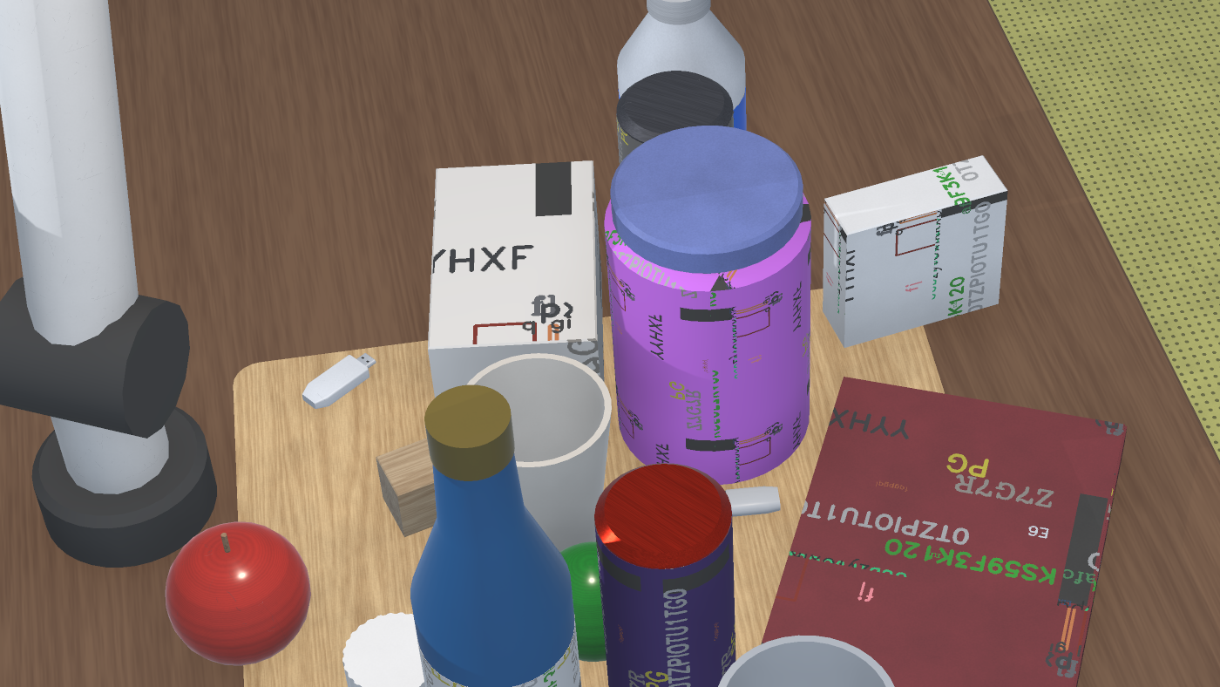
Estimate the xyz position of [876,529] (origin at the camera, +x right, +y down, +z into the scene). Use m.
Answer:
(0.118, 0.082, 1.095)

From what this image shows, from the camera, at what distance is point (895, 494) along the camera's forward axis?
1109mm

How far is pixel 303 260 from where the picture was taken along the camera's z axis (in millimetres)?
1258

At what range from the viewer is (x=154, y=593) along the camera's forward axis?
3.638ft

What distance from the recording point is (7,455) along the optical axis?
1173mm

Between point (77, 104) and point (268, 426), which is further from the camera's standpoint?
point (268, 426)

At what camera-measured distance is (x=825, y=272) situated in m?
1.19

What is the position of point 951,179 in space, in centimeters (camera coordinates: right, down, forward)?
(16.0, -7.7, 116.3)

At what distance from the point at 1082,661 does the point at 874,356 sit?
20.0cm

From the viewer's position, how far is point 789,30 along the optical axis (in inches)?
53.91

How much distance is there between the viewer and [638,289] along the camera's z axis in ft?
3.47

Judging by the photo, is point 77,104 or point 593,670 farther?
point 593,670

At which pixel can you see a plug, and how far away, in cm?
[337, 381], 118.6 cm

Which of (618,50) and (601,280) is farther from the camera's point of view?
(618,50)

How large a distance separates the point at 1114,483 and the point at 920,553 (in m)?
0.10

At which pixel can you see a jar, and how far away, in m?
(710, 302), 1.046 m

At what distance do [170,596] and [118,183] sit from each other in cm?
17.7

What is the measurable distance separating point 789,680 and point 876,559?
0.485 feet

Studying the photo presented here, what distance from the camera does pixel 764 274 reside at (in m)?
1.04
